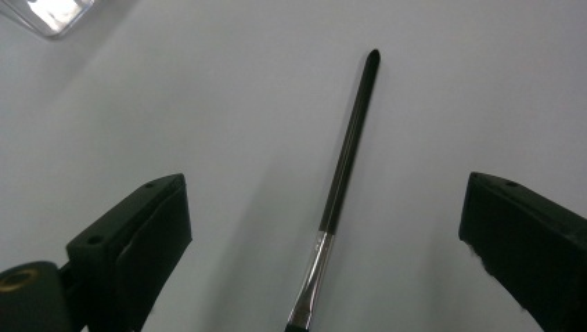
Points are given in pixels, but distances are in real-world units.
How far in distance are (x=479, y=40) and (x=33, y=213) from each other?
0.254m

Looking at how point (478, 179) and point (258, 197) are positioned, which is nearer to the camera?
point (478, 179)

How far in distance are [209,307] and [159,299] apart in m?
0.023

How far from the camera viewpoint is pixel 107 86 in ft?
0.533

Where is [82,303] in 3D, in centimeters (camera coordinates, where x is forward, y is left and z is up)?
(5.9, 4.2, -2.7)

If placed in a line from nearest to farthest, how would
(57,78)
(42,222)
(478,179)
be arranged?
(478,179)
(42,222)
(57,78)

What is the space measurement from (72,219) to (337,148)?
13.3 centimetres

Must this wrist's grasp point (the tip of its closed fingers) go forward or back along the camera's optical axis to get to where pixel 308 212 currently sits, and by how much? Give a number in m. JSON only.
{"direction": "forward", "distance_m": 0.031}

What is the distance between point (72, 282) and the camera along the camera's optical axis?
0.058 m

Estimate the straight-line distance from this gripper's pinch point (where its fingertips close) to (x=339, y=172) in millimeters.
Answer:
37

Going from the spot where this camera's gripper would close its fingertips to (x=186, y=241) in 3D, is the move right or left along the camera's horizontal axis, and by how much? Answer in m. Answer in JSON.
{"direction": "left", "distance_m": 0.042}

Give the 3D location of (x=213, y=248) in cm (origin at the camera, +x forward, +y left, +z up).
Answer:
(13.9, 3.7, -3.8)

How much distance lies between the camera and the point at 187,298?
133 millimetres

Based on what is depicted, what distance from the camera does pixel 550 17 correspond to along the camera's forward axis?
17.8 cm

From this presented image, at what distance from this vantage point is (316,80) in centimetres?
16.5

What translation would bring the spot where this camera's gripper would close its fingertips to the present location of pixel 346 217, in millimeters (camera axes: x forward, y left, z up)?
(30, -16, -17)

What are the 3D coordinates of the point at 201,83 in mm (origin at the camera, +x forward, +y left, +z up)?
(163, 51, 45)

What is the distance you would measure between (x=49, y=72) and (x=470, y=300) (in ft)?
0.799

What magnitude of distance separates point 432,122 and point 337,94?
5.3 cm

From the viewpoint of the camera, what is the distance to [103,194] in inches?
5.74

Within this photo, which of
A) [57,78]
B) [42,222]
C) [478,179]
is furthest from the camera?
[57,78]

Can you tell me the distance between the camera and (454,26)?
6.93 inches

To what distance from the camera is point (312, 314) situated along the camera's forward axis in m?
0.131

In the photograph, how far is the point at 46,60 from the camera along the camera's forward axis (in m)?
0.166

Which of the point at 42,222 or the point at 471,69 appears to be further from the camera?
the point at 471,69
